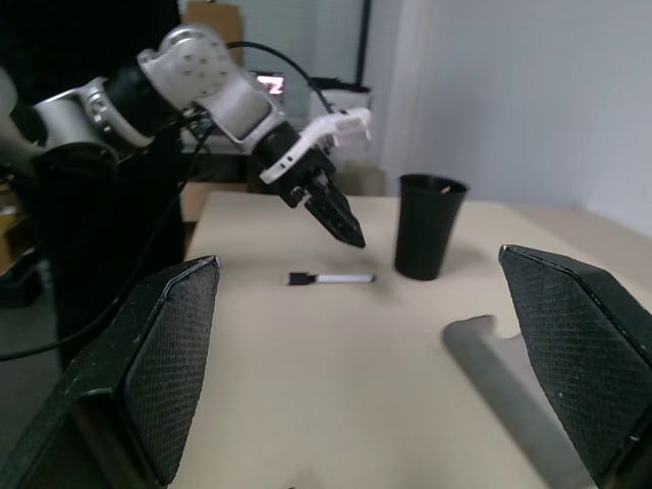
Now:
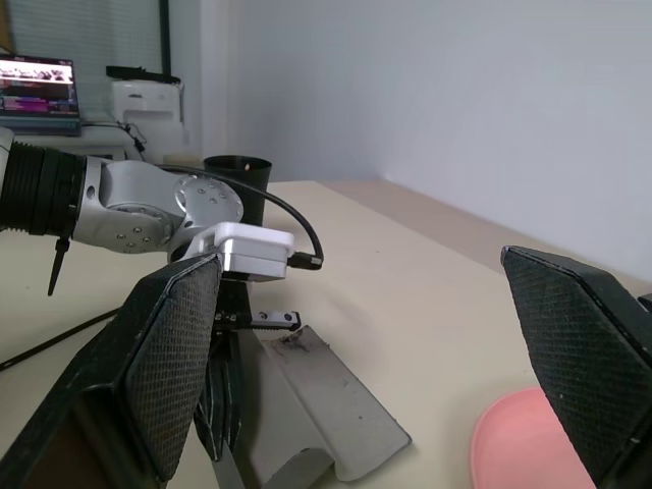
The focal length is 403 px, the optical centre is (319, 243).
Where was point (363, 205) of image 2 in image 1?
[557, 236]
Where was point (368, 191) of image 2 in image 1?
[564, 220]
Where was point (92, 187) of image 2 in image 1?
moved
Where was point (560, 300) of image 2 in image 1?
on the gripper
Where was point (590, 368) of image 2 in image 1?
on the gripper
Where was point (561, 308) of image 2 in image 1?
on the gripper
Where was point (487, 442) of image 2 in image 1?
out of view
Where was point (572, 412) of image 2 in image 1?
on the gripper
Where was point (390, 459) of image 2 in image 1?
out of view
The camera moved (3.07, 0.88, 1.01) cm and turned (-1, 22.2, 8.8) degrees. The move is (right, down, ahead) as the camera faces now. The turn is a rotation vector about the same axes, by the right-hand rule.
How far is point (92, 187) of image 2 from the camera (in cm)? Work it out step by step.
Match in image 1: it moved, so can't triangulate
Depth ~ 26.1 cm
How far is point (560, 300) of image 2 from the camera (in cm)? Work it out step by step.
Match in image 1: it moves with the camera, so can't triangulate
Depth ~ 7.6 cm
